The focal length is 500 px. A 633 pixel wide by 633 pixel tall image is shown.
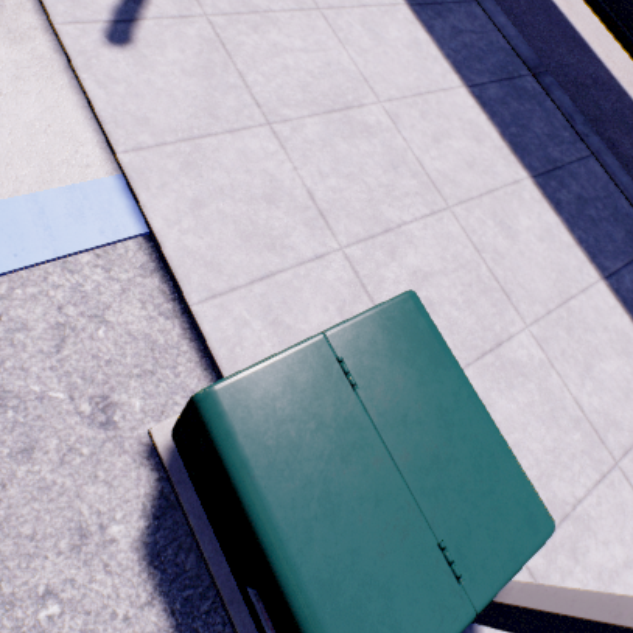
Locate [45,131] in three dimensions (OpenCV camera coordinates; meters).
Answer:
(-1.90, -1.33, 3.48)

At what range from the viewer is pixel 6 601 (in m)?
2.66

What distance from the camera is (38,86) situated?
3580mm

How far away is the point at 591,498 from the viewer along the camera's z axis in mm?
3845

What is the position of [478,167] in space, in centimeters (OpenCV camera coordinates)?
(163, -151, 477)

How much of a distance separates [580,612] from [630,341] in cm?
311

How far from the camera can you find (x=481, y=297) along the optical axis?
4.18m

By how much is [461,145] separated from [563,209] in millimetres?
1291

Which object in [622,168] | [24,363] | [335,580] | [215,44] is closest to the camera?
[335,580]

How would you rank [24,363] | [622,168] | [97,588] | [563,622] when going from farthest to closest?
1. [622,168]
2. [24,363]
3. [97,588]
4. [563,622]

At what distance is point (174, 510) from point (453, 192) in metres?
3.43

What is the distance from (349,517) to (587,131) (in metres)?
5.59

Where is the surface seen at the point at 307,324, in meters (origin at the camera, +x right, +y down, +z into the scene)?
(-0.06, 0.03, 3.54)

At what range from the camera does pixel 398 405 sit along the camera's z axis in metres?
2.41

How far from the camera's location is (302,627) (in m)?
2.02

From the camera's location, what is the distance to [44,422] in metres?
2.95

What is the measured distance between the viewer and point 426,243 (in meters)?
4.18

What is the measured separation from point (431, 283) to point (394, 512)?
87.0 inches

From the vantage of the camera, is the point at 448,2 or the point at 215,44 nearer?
the point at 215,44

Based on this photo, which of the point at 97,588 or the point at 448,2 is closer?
the point at 97,588

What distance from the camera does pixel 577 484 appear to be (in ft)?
12.6

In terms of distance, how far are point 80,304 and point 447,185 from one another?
3223 millimetres

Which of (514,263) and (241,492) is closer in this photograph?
(241,492)
